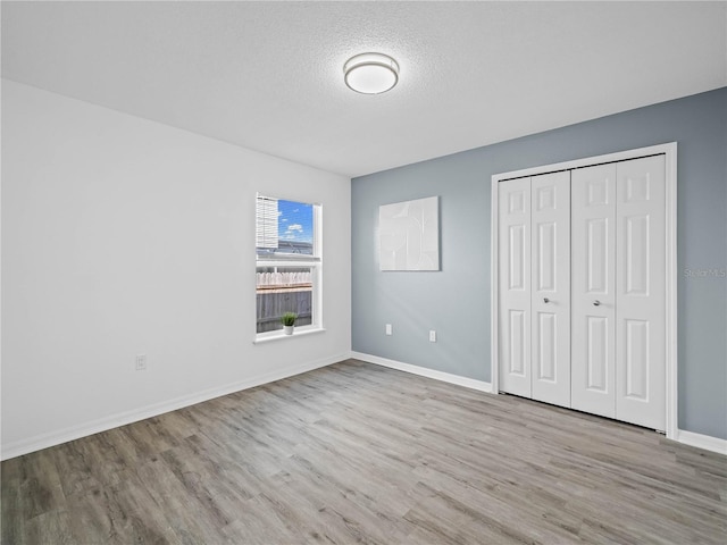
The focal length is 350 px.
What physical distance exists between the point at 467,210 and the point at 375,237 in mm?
1309

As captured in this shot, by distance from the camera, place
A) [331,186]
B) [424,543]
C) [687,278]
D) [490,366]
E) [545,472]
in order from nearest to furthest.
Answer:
[424,543] → [545,472] → [687,278] → [490,366] → [331,186]

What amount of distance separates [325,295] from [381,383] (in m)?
1.35

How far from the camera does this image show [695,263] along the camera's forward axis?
249 centimetres

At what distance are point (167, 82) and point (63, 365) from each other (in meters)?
2.15

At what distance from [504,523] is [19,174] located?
364cm

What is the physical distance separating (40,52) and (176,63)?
2.46 ft

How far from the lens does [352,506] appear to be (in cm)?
185

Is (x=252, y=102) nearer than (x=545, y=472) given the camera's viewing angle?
No

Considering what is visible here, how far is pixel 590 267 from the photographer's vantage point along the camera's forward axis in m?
2.96

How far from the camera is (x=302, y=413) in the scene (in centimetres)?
300

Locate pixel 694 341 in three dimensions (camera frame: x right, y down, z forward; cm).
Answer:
(240, 50, 250)

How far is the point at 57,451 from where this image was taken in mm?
2373

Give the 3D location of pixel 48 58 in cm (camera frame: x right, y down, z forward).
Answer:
(-189, -128, 207)

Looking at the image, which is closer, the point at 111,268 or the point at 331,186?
the point at 111,268

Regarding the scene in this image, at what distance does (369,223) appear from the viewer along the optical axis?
15.2 feet

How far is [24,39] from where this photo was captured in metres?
1.91

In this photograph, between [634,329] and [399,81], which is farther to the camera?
[634,329]

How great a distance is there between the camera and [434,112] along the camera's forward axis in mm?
2791

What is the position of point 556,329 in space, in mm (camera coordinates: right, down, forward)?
(1756, 523, 3148)

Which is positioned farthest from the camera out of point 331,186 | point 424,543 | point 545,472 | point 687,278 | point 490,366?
point 331,186

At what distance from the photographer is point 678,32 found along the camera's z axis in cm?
185

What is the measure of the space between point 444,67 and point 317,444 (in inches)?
105
